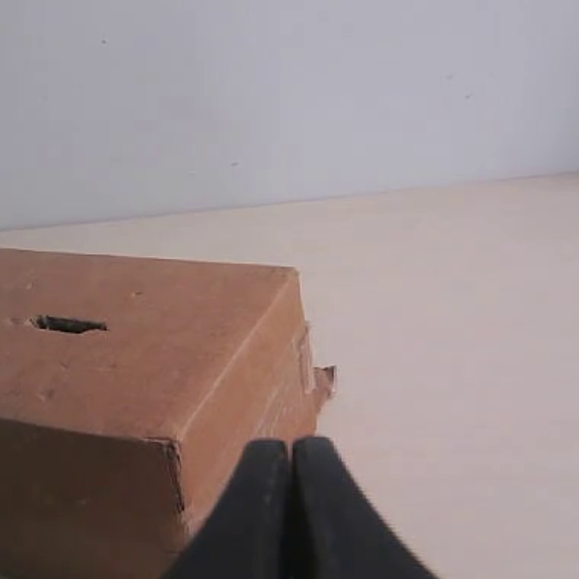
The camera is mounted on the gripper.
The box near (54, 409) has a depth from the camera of 30 cm.
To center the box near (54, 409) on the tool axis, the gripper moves 9 cm left and 8 cm down.
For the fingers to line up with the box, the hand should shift 9 cm left.
